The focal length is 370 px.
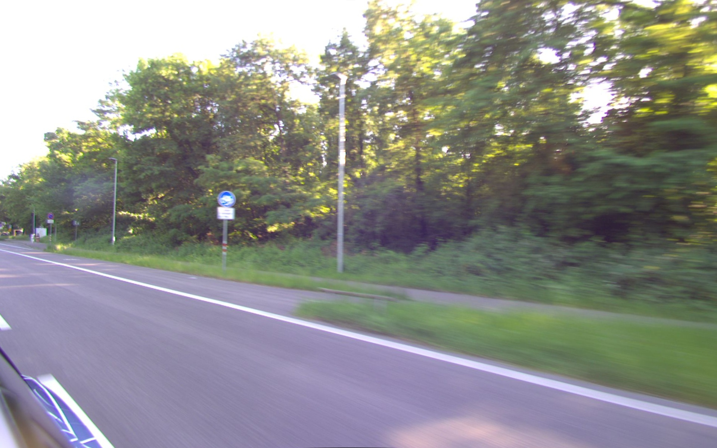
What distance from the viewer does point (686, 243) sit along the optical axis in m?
10.7

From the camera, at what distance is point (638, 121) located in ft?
41.8

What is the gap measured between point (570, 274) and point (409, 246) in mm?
8544

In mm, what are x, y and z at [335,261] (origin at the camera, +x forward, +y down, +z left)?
(16901, 1687, 811)

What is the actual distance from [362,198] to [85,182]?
134ft

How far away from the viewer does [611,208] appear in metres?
10.7

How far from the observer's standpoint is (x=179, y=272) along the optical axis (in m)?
15.8

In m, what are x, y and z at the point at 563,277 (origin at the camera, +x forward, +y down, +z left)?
(10.87, 1.56, -6.14)

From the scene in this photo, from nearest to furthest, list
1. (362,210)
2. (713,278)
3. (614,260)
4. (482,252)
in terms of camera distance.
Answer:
1. (713,278)
2. (614,260)
3. (482,252)
4. (362,210)

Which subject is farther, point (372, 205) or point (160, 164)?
point (160, 164)

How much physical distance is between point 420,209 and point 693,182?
485 inches

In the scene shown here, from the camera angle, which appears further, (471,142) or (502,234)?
(502,234)

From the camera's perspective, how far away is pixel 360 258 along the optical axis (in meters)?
16.9

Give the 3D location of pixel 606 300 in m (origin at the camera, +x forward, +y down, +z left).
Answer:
(9.28, 1.87, -6.32)

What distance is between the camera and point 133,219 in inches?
1667

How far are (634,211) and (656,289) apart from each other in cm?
385

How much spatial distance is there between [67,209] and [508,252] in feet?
187

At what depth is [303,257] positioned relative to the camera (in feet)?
59.4

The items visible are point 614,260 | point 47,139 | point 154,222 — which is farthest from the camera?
point 47,139

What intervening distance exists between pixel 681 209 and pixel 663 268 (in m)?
3.98

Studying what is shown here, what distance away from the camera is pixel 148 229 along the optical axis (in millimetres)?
36414

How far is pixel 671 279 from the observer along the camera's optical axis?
921cm
